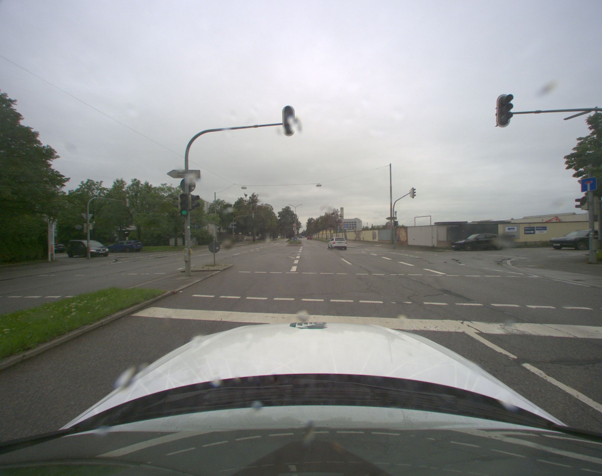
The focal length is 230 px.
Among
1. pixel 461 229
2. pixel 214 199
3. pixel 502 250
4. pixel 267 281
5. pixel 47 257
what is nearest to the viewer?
pixel 267 281

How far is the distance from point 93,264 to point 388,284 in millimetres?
19561

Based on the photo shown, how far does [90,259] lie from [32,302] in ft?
60.9

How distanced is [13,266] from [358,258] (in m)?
22.4

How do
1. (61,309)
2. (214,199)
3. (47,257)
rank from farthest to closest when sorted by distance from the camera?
(214,199), (47,257), (61,309)

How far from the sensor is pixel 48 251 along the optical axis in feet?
56.4

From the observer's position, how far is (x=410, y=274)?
8940 mm

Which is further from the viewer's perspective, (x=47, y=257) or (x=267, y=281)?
(x=47, y=257)

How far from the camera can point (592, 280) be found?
7.31 metres

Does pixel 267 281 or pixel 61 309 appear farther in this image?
pixel 267 281

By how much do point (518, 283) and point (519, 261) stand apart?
7.95 meters

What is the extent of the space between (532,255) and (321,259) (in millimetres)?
14712

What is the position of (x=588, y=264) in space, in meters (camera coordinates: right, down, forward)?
(12.53, 1.23, 9.95)

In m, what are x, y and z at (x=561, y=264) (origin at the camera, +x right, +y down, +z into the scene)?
(11.84, 1.28, 10.41)

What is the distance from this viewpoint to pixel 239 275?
356 inches

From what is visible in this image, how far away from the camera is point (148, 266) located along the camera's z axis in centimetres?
1364

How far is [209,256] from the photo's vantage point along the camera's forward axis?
818 inches

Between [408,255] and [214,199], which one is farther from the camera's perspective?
[214,199]

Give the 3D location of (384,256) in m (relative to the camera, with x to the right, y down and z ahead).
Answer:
(5.93, 1.46, 16.74)

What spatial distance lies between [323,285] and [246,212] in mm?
57913

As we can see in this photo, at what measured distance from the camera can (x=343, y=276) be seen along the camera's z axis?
8644mm

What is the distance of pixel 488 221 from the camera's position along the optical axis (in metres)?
26.4

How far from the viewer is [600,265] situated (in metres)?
9.65
